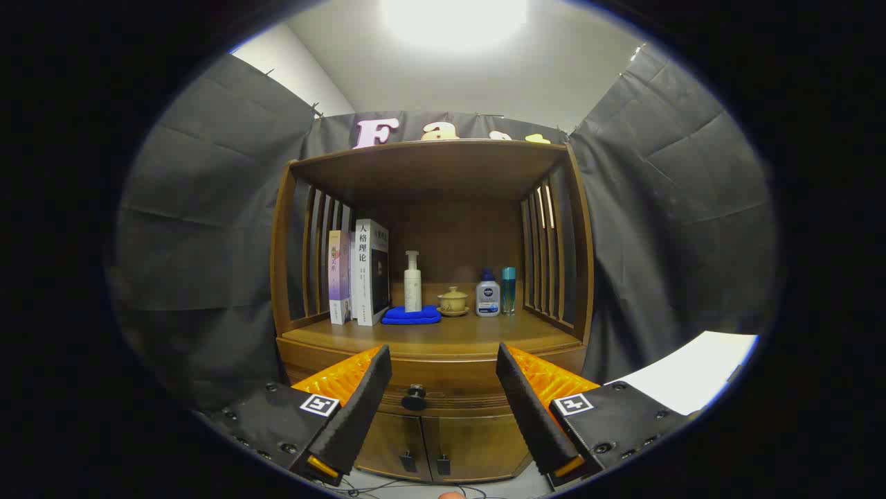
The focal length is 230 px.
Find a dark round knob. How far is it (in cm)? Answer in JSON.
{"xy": [413, 403], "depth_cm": 25.4}
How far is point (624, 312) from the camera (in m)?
0.740
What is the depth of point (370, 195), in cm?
56.6
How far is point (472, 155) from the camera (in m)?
0.391
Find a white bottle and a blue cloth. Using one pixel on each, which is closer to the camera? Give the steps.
White bottle: at (410, 274), depth ~ 55.4 cm
Blue cloth: at (398, 316), depth ~ 48.2 cm
Compare the depths: 48.2 < 55.4
Closer: blue cloth
